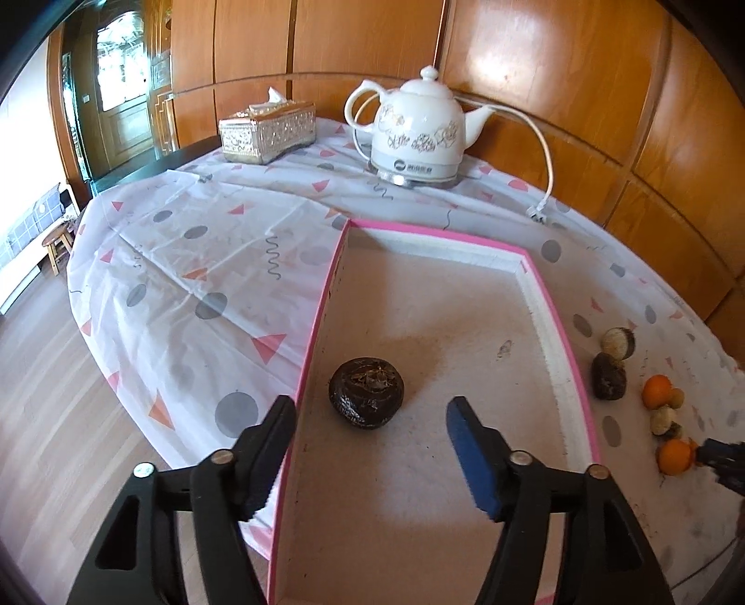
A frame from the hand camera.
Q: i need the depth for the white kettle
A rough figure will do.
A: 13 inches.
Q: Would a 3 inches slot accommodate the dark brown round fruit widthwise? True or false?
A: True.
Q: between the pink-rimmed tray and the silver tissue box which is further from camera
A: The silver tissue box.
Q: Give me the range from the camera to the dark brown round fruit. A rough figure will do.
A: 6 inches.
